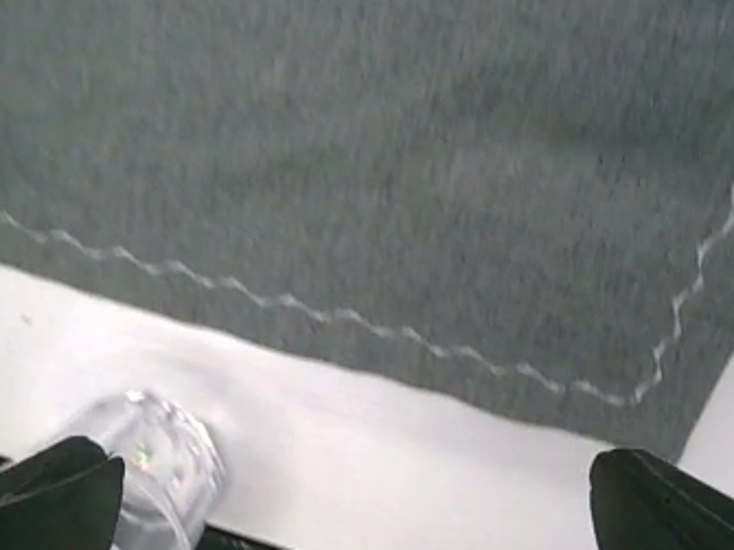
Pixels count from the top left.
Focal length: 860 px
1. Tell me the distance between the camera and the surface at [84, 382]. Round it.
about 35cm
2. Tell me the distance between the camera and the surface at [526, 478]. Round it.
about 32cm
3. Tell me the distance between the camera and the surface at [540, 104]. Round it.
about 28cm
4. Tell me the distance between the camera and the surface at [717, 248]. Round it.
about 28cm
5. Tell me the distance between the camera and the surface at [375, 16]. Round it.
about 28cm
